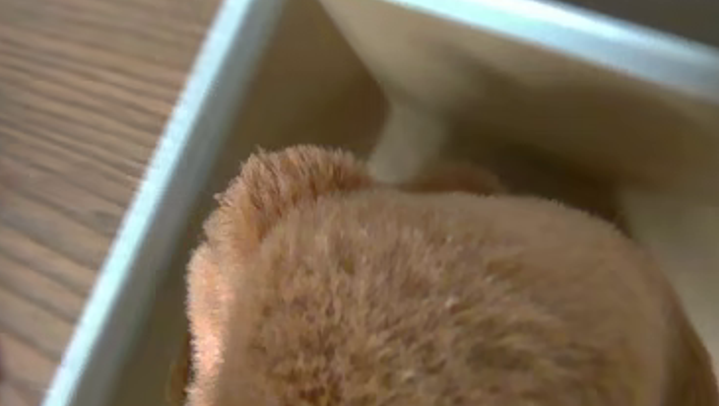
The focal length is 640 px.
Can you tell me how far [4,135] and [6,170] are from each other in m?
0.014

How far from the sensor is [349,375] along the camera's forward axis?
5.4cm

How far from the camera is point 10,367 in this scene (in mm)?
232

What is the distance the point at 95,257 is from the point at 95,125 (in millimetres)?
48

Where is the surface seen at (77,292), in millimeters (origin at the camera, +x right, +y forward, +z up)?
(-97, 229, -31)

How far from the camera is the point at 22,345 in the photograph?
0.232m

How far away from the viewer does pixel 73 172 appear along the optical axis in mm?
238

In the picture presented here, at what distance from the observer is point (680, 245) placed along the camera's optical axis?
0.582 ft

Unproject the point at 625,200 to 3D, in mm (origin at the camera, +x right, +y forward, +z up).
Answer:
(78, 182, 1)

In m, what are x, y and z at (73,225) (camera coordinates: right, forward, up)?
(-0.101, 0.235, -0.008)

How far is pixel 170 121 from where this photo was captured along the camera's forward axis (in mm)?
232

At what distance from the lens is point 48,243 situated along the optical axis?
0.775ft

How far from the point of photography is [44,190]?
0.788 ft

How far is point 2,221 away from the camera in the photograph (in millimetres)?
242

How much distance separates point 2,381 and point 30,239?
0.050 meters
